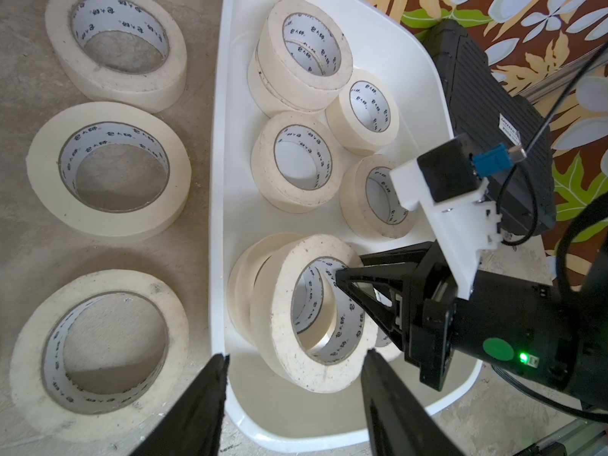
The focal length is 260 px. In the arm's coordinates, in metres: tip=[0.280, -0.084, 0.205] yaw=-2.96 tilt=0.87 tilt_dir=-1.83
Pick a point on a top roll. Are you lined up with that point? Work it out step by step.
Top roll: at (304, 51)
Spot straight below the gripper: (215, 329)
Gap right in the picture ≈ 0.081 m
Gap up in the picture ≈ 0.335 m
Picture right, in the arm's axes = (cos(yaw), sin(yaw)) = (cos(-2.96), sin(-2.96)) = (-0.984, -0.181)
Picture up, in the arm's axes = (-sin(yaw), cos(yaw)) = (0.181, -0.984)
Move = gap right × picture right + gap up × picture up = 0.081 × (-0.984, -0.181) + 0.335 × (0.181, -0.984) = (-0.019, -0.344) m
New position = tip + move = (0.280, -0.084) + (-0.019, -0.344) = (0.261, -0.428) m
Length of the move = √((-0.019)² + (-0.344)²) = 0.345 m
Lined up (within 0.02 m)? 0.345 ≥ 0.02, so no
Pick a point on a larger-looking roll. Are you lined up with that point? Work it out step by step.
Larger-looking roll: at (71, 414)
Spot straight below the gripper: (215, 329)
Gap right in the picture ≈ -0.099 m
Gap up in the picture ≈ -0.047 m
Picture right, in the arm's axes = (cos(yaw), sin(yaw)) = (cos(-2.96), sin(-2.96)) = (-0.984, -0.181)
Picture up, in the arm's axes = (-sin(yaw), cos(yaw)) = (0.181, -0.984)
Move = gap right × picture right + gap up × picture up = -0.099 × (-0.984, -0.181) + (-0.047) × (0.181, -0.984) = (0.089, 0.064) m
New position = tip + move = (0.280, -0.084) + (0.089, 0.064) = (0.369, -0.020) m
Length of the move = √(0.089² + 0.064²) = 0.110 m
Lined up (within 0.02 m)? 0.110 ≥ 0.02, so no
